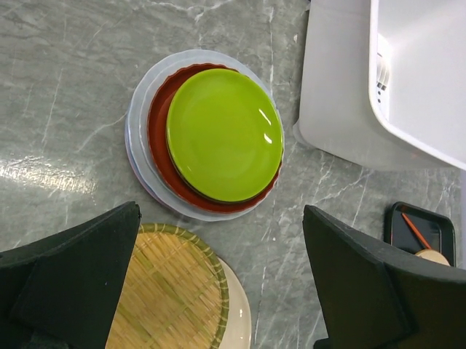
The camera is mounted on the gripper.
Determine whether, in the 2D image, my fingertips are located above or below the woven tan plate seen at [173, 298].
Above
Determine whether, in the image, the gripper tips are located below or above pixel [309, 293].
Above
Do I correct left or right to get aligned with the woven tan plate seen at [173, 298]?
Left
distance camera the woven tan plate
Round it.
31 centimetres
